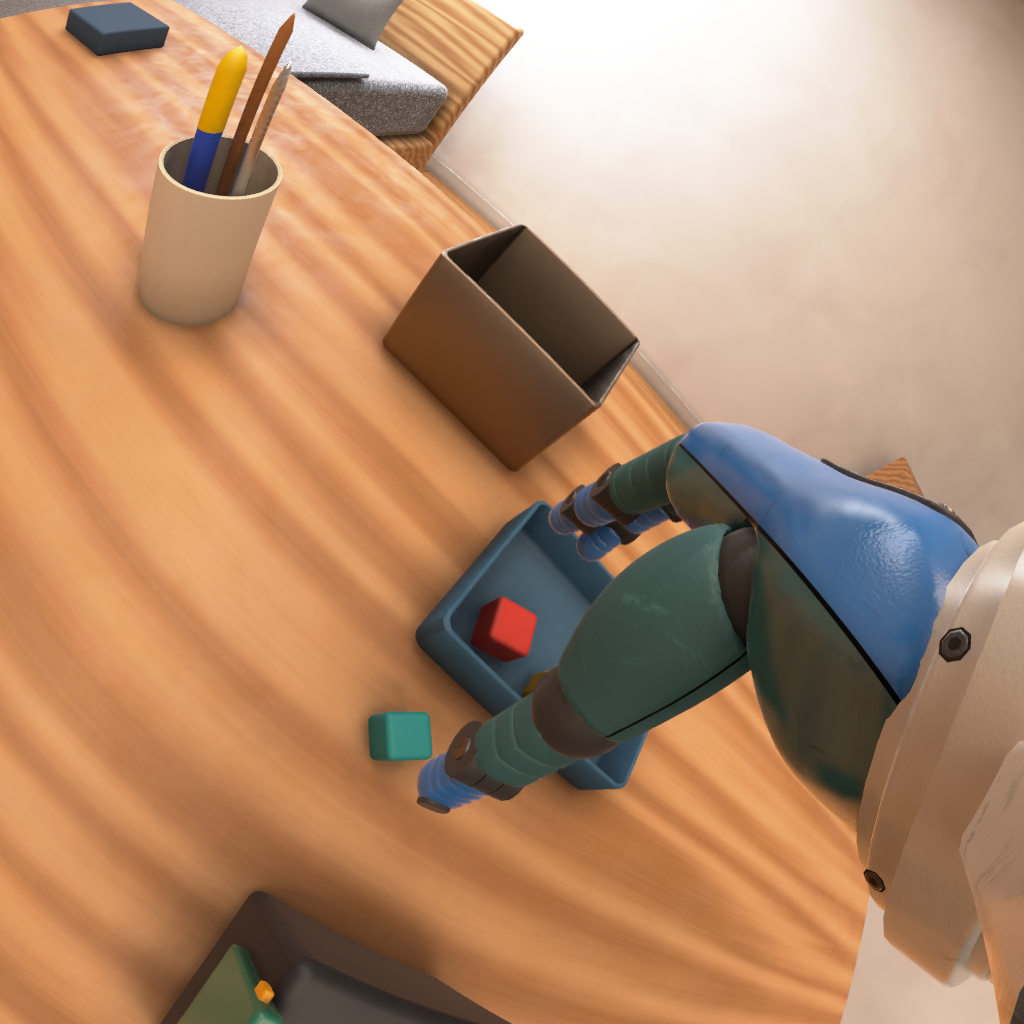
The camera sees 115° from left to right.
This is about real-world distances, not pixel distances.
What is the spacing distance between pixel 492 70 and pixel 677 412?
1751mm

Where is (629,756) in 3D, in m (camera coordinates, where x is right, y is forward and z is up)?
(0.067, 0.263, -0.139)

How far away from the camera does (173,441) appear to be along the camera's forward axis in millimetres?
213

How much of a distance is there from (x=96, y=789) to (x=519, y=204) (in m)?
2.409

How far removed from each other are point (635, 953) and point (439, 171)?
2642 mm

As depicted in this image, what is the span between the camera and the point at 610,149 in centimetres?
170.0

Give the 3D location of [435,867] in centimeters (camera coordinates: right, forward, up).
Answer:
(-3.7, 20.2, -17.1)

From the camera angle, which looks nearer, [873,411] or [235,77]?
[235,77]

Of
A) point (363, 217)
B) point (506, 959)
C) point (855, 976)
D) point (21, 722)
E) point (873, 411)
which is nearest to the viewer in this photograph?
point (21, 722)

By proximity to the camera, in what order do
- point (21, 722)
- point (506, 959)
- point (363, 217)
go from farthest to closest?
1. point (363, 217)
2. point (506, 959)
3. point (21, 722)

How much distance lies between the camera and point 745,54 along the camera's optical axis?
121.8 cm

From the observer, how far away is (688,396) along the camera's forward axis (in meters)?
2.264

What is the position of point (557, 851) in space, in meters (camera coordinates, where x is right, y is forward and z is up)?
(0.026, 0.242, -0.190)

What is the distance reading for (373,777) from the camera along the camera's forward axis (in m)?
0.208

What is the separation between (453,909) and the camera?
0.196m

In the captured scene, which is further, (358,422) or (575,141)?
(575,141)

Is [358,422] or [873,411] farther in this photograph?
[873,411]

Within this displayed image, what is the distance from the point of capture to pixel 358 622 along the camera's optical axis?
23.8cm

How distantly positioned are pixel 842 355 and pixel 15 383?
2410 millimetres

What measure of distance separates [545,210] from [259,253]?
6.815 feet

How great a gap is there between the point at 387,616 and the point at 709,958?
1.159ft

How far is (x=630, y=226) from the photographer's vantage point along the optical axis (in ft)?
6.186

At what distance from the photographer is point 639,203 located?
180.5 cm
